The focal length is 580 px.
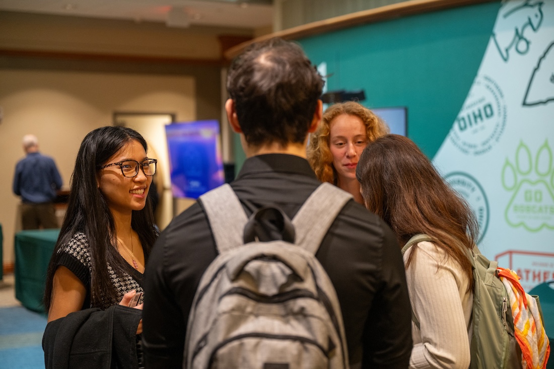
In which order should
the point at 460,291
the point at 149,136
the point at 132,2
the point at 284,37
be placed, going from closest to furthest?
1. the point at 460,291
2. the point at 284,37
3. the point at 132,2
4. the point at 149,136

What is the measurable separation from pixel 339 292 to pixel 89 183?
1.19 meters

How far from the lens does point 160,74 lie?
10250mm

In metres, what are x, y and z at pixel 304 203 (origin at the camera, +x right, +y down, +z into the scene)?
(0.05, 0.03, 1.01)

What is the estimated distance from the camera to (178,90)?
1044 cm

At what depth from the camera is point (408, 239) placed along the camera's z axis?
1585 millimetres

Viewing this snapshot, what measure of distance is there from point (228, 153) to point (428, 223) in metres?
9.19

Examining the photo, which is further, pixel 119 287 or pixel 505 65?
pixel 505 65

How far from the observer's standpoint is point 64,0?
775 centimetres

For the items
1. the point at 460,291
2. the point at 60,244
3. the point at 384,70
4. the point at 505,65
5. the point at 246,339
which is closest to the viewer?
the point at 246,339

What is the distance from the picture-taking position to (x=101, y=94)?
973cm

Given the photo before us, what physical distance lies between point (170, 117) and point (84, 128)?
1544 millimetres

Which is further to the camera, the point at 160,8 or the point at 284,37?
the point at 160,8

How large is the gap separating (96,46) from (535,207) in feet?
25.5

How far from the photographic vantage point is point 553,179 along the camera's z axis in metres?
3.93

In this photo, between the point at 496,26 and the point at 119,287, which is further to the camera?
the point at 496,26

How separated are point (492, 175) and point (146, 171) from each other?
10.1 feet

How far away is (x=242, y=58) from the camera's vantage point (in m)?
1.06

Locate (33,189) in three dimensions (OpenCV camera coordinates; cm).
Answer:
(-339, 7, 808)

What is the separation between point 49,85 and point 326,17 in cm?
519

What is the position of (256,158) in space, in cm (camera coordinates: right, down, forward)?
(-4, -5, 107)

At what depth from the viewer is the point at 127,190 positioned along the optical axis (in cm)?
197

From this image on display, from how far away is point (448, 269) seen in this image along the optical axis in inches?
59.2
